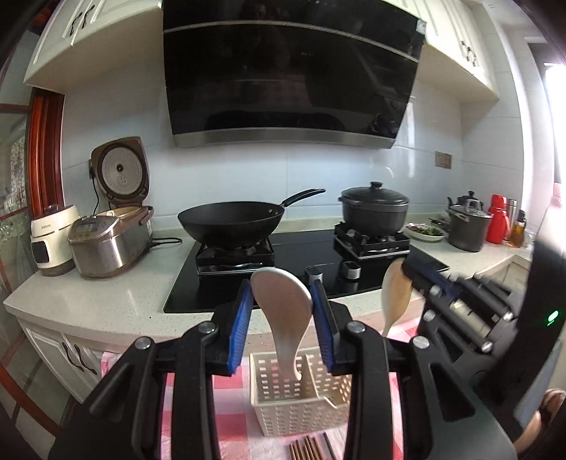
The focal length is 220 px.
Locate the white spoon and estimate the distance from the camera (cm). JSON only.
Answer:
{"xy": [284, 310], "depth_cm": 12.4}

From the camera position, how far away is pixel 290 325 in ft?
0.413

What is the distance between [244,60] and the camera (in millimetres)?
515

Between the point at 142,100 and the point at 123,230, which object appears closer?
the point at 123,230

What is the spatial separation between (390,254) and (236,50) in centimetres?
81.1

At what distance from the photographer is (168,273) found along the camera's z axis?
56.5 centimetres

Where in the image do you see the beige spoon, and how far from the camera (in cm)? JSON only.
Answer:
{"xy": [396, 293], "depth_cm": 19.8}

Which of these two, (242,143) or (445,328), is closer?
(445,328)

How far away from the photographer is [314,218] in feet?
3.213

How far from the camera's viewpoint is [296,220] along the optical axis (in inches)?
37.75

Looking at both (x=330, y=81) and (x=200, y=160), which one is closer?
(x=330, y=81)

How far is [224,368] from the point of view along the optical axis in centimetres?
6.2

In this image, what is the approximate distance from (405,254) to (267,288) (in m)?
0.685

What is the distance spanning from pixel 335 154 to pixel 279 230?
41.6 centimetres

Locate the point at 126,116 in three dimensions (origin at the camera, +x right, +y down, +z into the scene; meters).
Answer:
(-0.676, -0.507, 0.668)

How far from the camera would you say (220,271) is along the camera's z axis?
1.838 ft

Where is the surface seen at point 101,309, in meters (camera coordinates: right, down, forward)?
(-0.442, 0.188, 0.374)

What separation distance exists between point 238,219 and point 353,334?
2.243 ft

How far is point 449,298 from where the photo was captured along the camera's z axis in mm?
124

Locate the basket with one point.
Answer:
[301,399]
